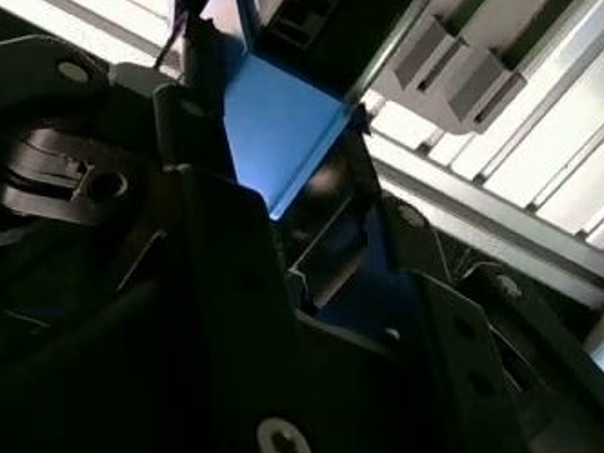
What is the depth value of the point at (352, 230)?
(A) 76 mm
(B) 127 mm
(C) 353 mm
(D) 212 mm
(B)

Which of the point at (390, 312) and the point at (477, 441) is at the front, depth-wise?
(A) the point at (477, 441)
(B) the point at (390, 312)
(A)

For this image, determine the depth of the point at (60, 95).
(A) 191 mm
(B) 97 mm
(B)

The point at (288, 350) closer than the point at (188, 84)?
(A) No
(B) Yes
(B)

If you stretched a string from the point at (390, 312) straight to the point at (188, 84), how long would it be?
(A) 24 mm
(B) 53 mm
(B)

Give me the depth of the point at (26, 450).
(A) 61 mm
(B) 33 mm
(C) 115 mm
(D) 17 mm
(A)

